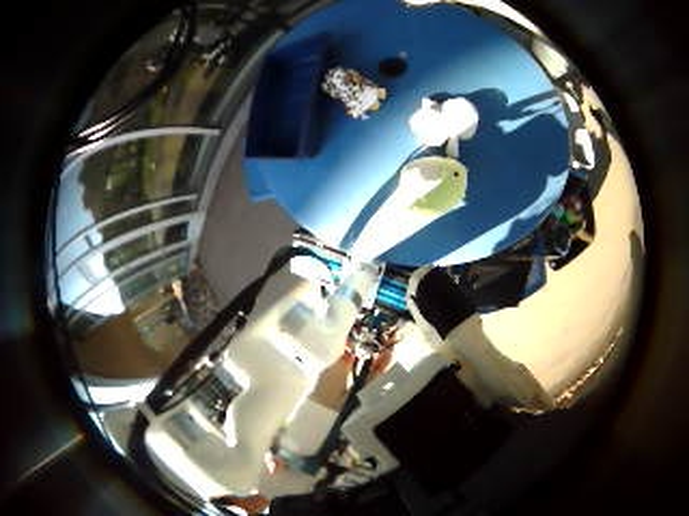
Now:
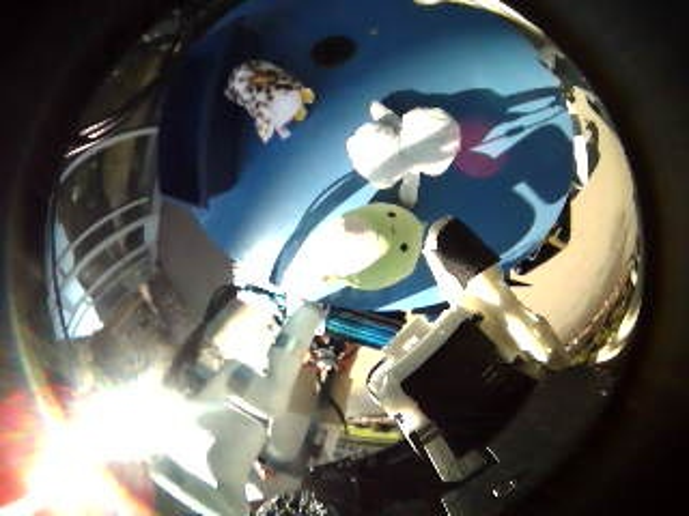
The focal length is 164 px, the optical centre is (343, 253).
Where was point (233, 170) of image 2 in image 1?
[317, 144]
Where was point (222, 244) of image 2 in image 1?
[292, 209]
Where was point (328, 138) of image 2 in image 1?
[395, 122]
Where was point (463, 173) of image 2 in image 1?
[486, 142]
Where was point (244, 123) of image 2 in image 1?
[333, 109]
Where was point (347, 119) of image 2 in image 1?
[407, 108]
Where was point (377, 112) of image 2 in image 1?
[427, 104]
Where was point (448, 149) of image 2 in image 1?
[471, 119]
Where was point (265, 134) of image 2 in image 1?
[358, 111]
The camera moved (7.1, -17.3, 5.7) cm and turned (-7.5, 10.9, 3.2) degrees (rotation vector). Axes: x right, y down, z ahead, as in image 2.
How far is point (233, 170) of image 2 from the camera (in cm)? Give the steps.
Same point in image 1: (317, 144)
Lens distortion: too large to triangulate
Depth ≈ 28.5 cm
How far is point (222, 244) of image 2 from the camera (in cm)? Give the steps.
Same point in image 1: (292, 209)
Lens distortion: too large to triangulate
Depth ≈ 40.5 cm
